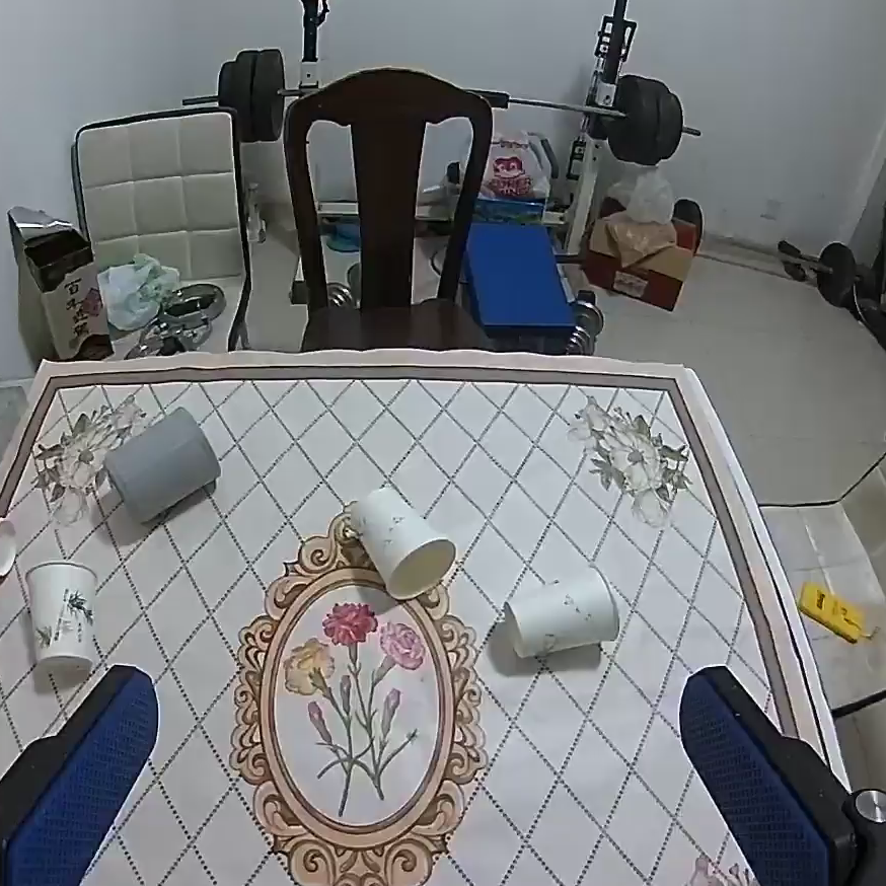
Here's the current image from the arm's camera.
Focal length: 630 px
Q: Give an estimate of the overall length of the white cup located at <403, 546>.
(a) 3.3 centimetres
(b) 1.8 centimetres
(c) 10.6 centimetres
(d) 5.9 centimetres
A: c
Q: Jaw opening for the white cup located at <403, 546>?
(a) 3.5 centimetres
(b) 6.0 centimetres
(c) 10.5 centimetres
(d) 18.3 centimetres
A: b
Q: What is the true 3D distance from the gray cup located at <156, 468> to the white cup located at <403, 546>?
(a) 25.7 centimetres
(b) 15.2 centimetres
A: a
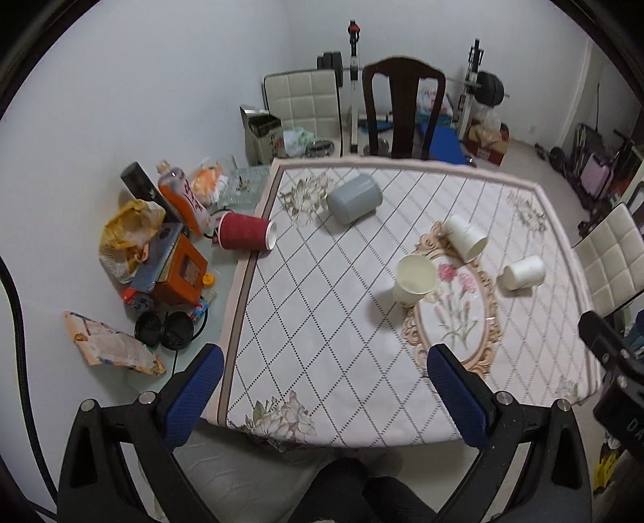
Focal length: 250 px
Q: Give an estimate of the overall length of the gray cup located at <358, 196>.
(a) 24.1 centimetres
(b) 16.9 centimetres
(c) 11.8 centimetres
A: c
Q: Jaw opening for the gray cup located at <358, 196>?
(a) 7.9 centimetres
(b) 3.4 centimetres
(c) 12.1 centimetres
(d) 5.2 centimetres
A: a
Q: What is the true 3D distance from the gray cup located at <358, 196> to the white cup located at <417, 273>?
(a) 10.4 centimetres
(b) 42.7 centimetres
(c) 86.2 centimetres
(d) 21.1 centimetres
A: d
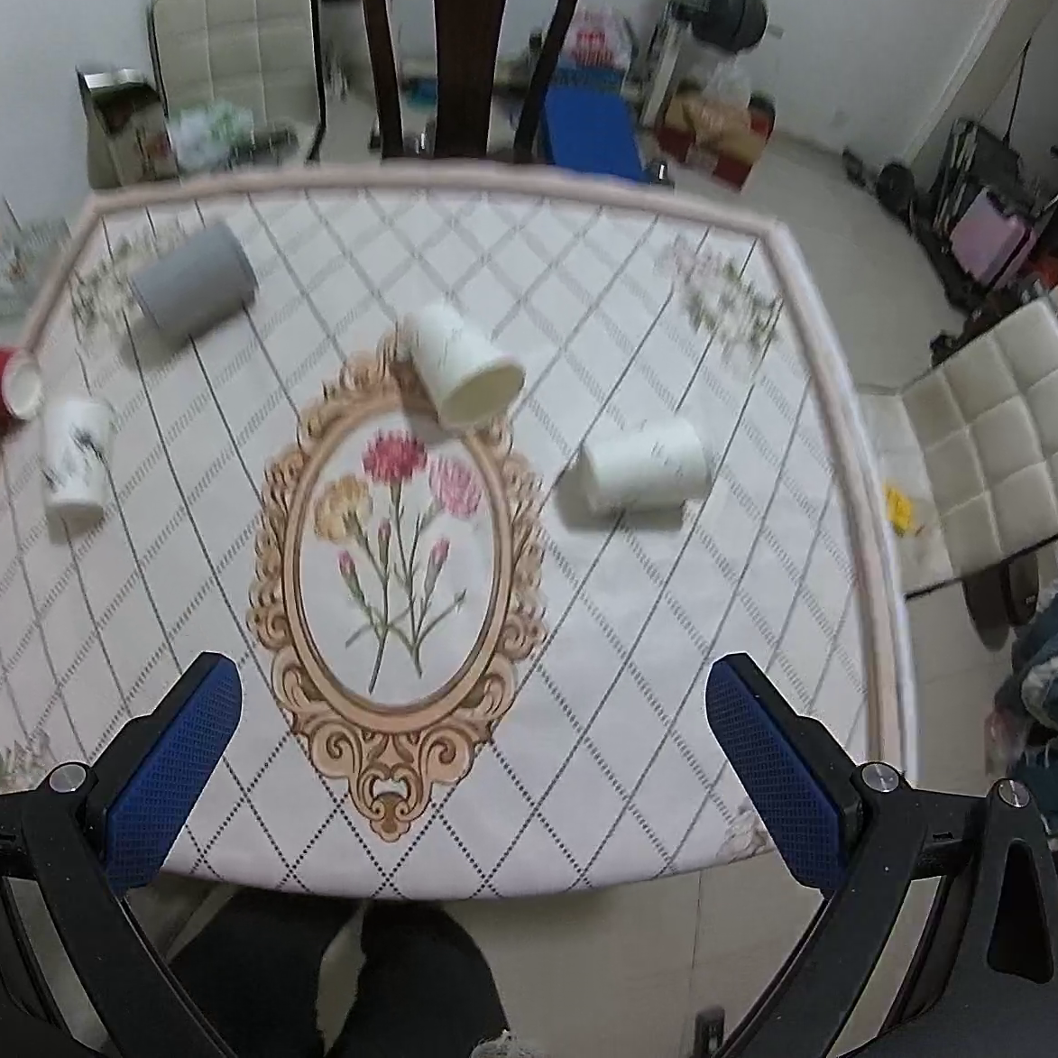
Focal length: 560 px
Q: What is the true 3D distance from the white cup located at <470, 380> to the grey cup located at <205, 278>?
(a) 25.2 centimetres
(b) 15.8 centimetres
A: a
